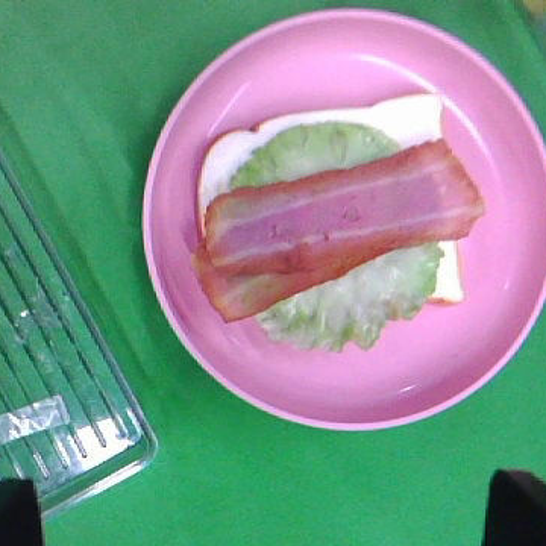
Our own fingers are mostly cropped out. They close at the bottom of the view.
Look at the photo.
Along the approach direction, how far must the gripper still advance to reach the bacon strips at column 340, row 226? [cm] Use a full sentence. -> In the gripper's forward direction, the gap from the tips to the bacon strips at column 340, row 226 measures 26.3cm.
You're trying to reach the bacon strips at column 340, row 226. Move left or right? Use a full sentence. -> The lateral correction needed for the bacon strips at column 340, row 226 is to the right.
